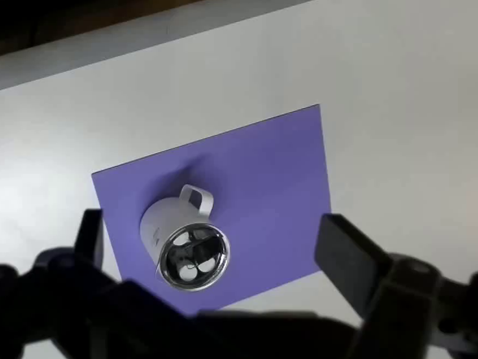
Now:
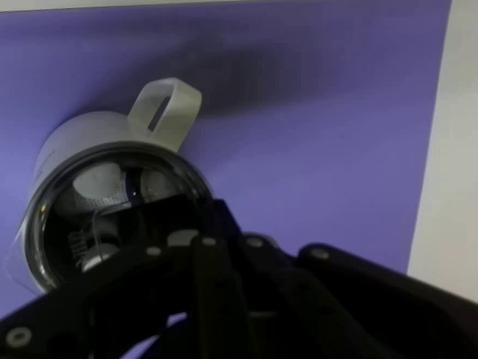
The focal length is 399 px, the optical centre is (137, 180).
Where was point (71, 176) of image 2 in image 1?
[173, 239]
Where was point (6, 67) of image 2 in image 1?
[120, 189]
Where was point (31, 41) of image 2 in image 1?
[130, 175]
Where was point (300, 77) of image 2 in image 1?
[255, 159]
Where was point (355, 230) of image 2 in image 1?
[301, 224]
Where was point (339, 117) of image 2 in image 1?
[279, 173]
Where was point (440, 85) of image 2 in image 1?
[327, 146]
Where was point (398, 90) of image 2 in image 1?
[306, 154]
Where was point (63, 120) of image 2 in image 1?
[148, 205]
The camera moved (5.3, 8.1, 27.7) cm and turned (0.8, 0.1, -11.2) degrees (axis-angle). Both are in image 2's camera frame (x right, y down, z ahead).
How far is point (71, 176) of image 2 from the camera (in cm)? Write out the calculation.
Match in image 1: (173, 239)
Lens distortion: small
With the camera's turn undone = (173, 239) rotated by (-0.8, -0.1, 11.2) degrees = (160, 250)
Disparity in x = 160 - 71 = 89 px
Pixels from centre = 160 - 137 = 23 px
Depth = (focal length * move right - pixels from centre * move ahead) / disparity = (399 * 5.3 - 23 * 27.7) / 89 = (2114.7 - 637.1) / 89 = 1477.6 / 89 = 16.6 cm
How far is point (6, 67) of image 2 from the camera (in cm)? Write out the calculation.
Match in image 1: (120, 189)
Lens distortion: small
With the camera's turn undone = (120, 189) rotated by (-0.8, -0.1, 11.2) degrees = (117, 191)
Disparity in y = 191 - 67 = 124 px
Pixels from centre = 191 - 180 = 11 px
Depth = (focal length * move down - pixels from centre * move ahead) / disparity = (399 * 8.1 - 11 * 27.7) / 124 = (3231.9 - 304.7) / 124 = 2927.2 / 124 = 23.6 cm
